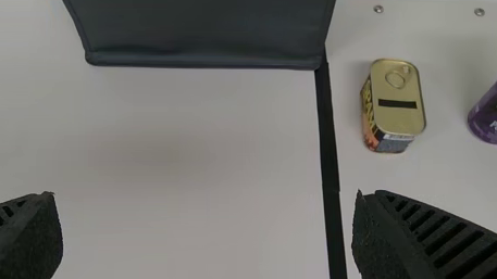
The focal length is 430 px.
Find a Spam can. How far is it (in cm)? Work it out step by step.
Location: (390, 94)
Edge pixels: (391, 59), (395, 153)
Apparent size = √((395 - 391)² + (153 - 59)²) = 94 px
Actual size ≈ 11.0 cm
Distance from the camera = focal length · actual size / apparent size = 430 · 11.0 / 94 = 50.3 cm
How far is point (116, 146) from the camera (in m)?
0.495
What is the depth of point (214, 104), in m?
0.520
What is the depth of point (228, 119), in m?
0.511
